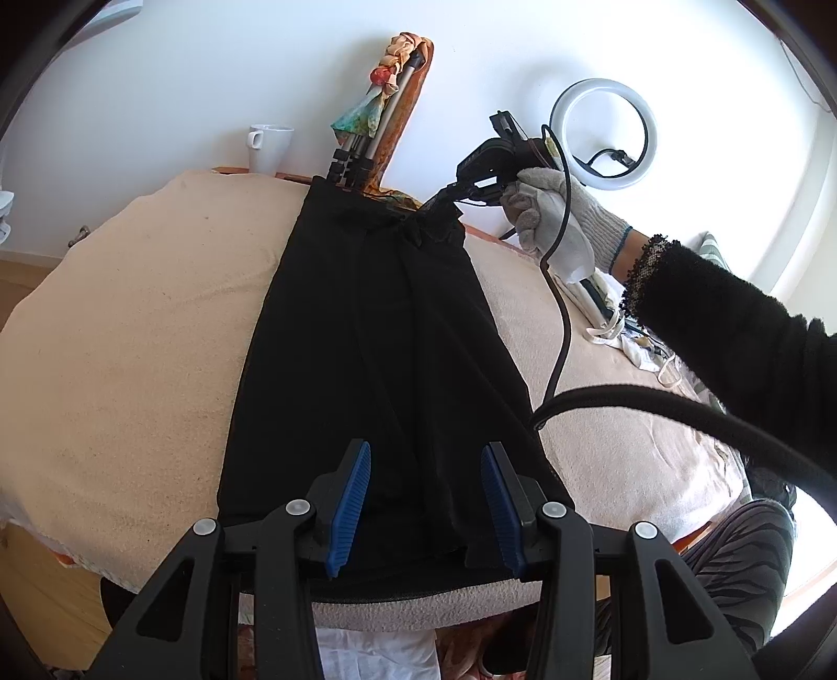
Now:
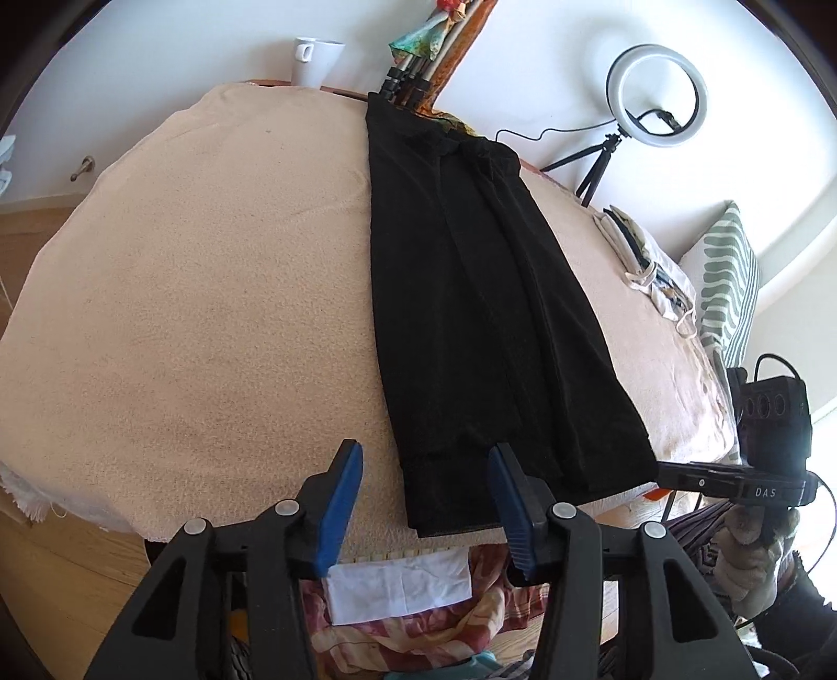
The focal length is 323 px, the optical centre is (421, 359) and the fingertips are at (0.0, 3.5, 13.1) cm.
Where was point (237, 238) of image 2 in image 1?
[145, 312]
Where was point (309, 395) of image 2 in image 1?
[159, 447]
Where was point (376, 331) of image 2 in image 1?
[236, 396]
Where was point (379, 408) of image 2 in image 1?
[213, 467]
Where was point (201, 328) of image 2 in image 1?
[100, 383]
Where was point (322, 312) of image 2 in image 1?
[188, 376]
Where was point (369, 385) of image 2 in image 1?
[210, 444]
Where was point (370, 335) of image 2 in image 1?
[225, 400]
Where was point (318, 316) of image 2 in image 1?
[184, 379]
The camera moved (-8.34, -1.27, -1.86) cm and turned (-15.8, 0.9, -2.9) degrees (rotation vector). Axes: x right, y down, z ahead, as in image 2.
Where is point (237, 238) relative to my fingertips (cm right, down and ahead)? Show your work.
Match in image 1: (145, 312)
Lens distortion: too large to triangulate
Estimated depth ~ 16.2 cm
Right of the camera ~ -11.1 cm
Down from the camera ~ -7.3 cm
Offset = (right, down, depth) - fingertips = (-11.1, -7.3, 16.2) - (0.0, 3.5, 13.1) = (-11.1, -10.8, 3.1) cm
Between the fingers? no
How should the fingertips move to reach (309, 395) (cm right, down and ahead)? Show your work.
Match in image 1: (159, 447)
Lens distortion: too large to triangulate
Estimated depth ~ 13.9 cm
Right of the camera ~ -5.0 cm
Down from the camera ~ 1.6 cm
Offset = (right, down, depth) - fingertips = (-5.0, 1.6, 13.9) - (0.0, 3.5, 13.1) = (-5.0, -1.9, 0.8) cm
Between the fingers? no
